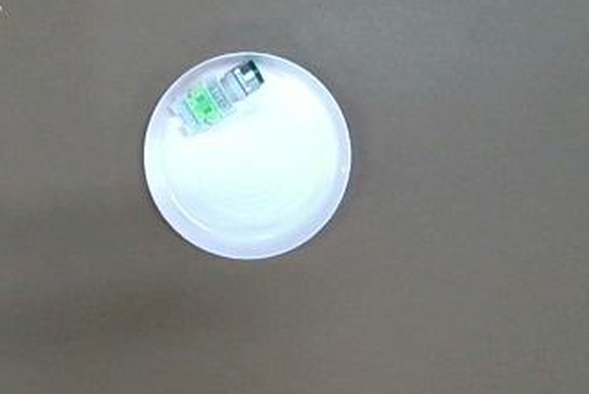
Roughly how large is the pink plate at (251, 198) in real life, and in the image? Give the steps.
True span ~ 18.7 cm
Edge pixels: (143, 155), (351, 155)
Span in pixels = 351 - 143 = 208 px
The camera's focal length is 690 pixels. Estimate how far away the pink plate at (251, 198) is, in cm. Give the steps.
Distance from the camera = focal length * true span / span in pixels = 690 * 18.7 / 208 = 62.0 cm
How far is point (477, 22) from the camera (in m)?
0.608
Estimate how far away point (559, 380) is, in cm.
64.8
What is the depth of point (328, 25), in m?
0.614
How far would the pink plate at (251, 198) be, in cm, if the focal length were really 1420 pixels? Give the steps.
Distance from the camera = focal length * true span / span in pixels = 1420 * 18.7 / 208 = 127.7 cm
